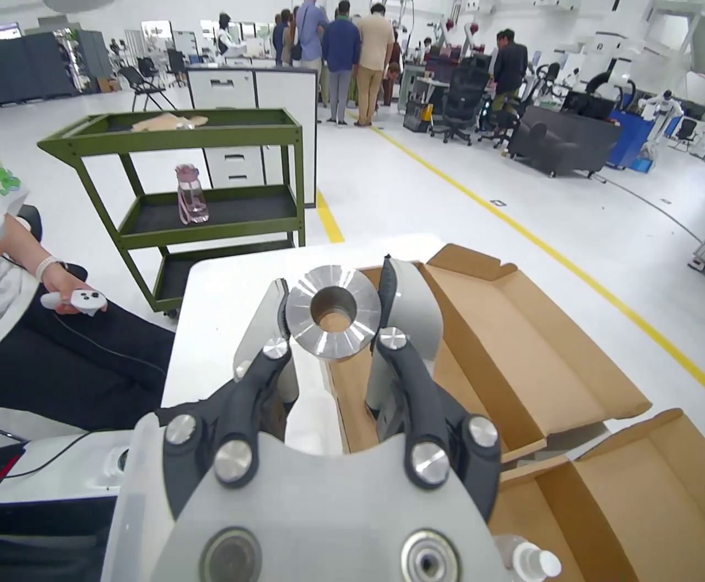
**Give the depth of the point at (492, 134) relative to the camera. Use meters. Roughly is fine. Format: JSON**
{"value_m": 3.80}

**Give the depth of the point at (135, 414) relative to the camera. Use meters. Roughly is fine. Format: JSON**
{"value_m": 0.59}

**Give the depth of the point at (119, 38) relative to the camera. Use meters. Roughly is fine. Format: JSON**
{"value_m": 4.19}

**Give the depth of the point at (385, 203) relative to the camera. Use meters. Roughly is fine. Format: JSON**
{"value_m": 2.15}

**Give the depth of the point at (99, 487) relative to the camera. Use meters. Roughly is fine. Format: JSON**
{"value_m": 0.46}

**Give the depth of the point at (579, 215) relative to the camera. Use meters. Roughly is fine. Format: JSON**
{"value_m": 2.20}

